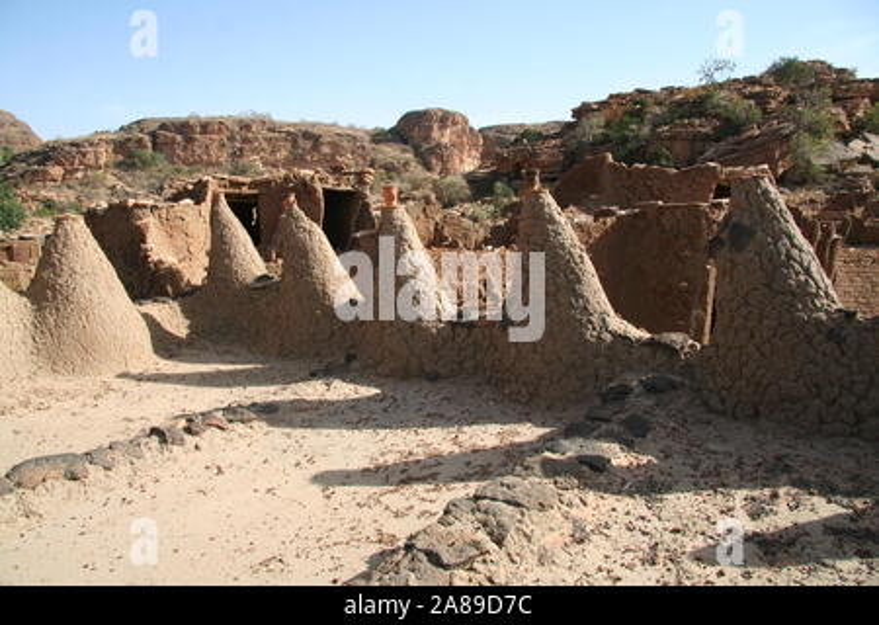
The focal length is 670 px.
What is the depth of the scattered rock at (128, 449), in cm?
561.7
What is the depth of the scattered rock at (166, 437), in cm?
591.0
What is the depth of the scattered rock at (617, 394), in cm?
571.3
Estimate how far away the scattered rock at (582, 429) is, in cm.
526.6
